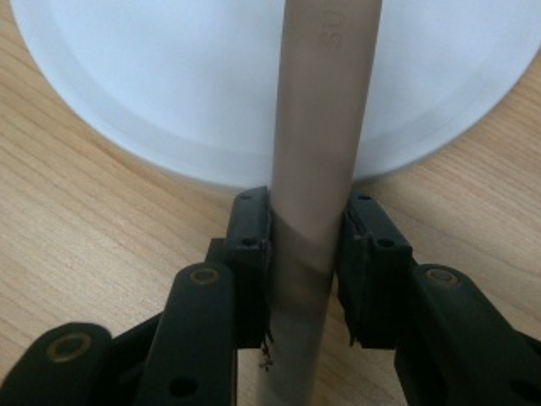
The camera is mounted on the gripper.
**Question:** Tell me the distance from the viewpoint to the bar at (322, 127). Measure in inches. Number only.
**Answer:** 2.9

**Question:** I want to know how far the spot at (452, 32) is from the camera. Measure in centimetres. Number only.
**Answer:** 13.0

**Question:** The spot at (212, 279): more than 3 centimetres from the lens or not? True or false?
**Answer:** True

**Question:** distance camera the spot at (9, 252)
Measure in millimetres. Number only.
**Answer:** 131

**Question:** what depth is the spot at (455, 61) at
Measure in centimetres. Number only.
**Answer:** 12.8

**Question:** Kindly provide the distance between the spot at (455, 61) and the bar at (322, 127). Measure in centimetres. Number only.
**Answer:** 8.3

